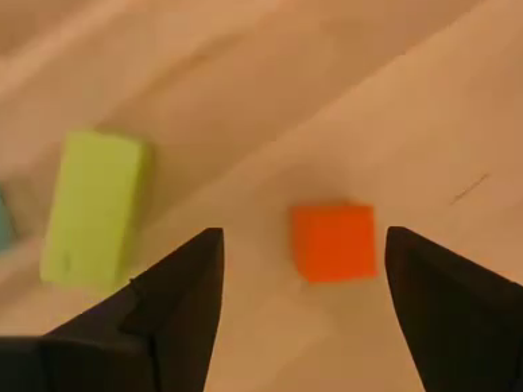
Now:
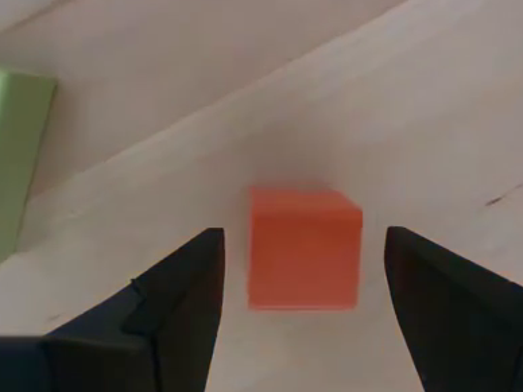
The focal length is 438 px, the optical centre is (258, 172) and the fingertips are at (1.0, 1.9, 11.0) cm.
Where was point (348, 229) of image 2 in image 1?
[363, 224]
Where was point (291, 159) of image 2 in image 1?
[317, 181]
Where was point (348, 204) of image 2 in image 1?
[361, 207]
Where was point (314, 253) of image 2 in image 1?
[346, 240]
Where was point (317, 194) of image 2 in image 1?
[339, 203]
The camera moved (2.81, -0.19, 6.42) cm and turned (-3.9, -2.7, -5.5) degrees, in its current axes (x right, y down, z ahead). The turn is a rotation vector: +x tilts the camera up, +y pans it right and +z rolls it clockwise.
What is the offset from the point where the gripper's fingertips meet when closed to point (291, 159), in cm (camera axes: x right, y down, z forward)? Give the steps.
Match in image 1: (317, 181)
Lens distortion: small
With the camera's turn undone = (317, 181) rotated by (3.9, 2.7, 5.5) degrees = (338, 158)
Parallax in x = 338 - 291 = 47 px
Pixels from centre = 338 - 258 = 80 px
Depth = (focal length * move right - pixels from centre * move ahead) / parallax = (438 * 2.81 - 80 * 6.42) / 47 = (1230.78 - 513.6) / 47 = 717.18 / 47 = 15.3 cm
Right of the camera = (x - centre x) * depth / focal length = (291 - 258) * 15.3 / 438 = 1.2 cm
Down from the camera = (y - centre y) * depth / focal length = (159 - 172) * 15.3 / 438 = -0.5 cm
Offset = (right, down, depth) - fingertips = (1.2, -0.5, 15.3) - (1.0, 1.9, 11.0) = (0.2, -2.4, 4.3) cm
Between the fingers? no
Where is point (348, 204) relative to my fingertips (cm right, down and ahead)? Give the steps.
Match in image 1: (361, 207)
Lens distortion: small
With the camera's turn undone = (361, 207) rotated by (3.9, 2.7, 5.5) degrees = (380, 188)
Parallax in x = 380 - 348 = 32 px
Pixels from centre = 380 - 258 = 122 px
Depth = (focal length * move right - pixels from centre * move ahead) / parallax = (438 * 2.81 - 122 * 6.42) / 32 = (1230.78 - 783.24) / 32 = 447.54 / 32 = 14.0 cm
Right of the camera = (x - centre x) * depth / focal length = (348 - 258) * 14.0 / 438 = 2.9 cm
Down from the camera = (y - centre y) * depth / focal length = (204 - 172) * 14.0 / 438 = 1.0 cm
Offset = (right, down, depth) - fingertips = (2.9, 1.0, 14.0) - (1.0, 1.9, 11.0) = (1.9, -0.9, 3.0) cm
Between the fingers? no
